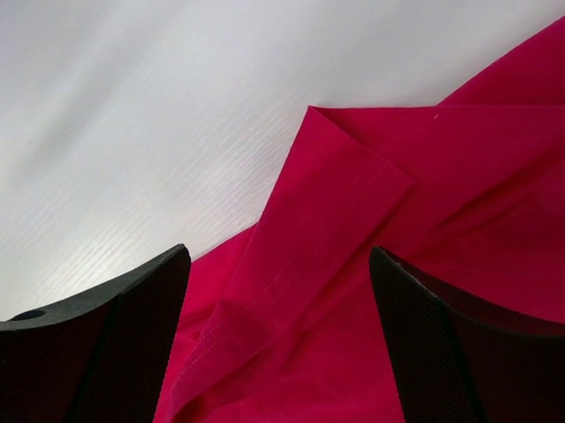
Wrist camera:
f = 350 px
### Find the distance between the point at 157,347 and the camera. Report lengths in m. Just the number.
0.113

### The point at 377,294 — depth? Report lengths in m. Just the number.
0.141

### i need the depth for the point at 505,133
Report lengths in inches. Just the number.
5.8

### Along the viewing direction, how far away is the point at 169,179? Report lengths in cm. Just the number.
22.0

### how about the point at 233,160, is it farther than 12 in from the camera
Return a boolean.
False

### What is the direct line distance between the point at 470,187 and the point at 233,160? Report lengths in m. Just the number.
0.125

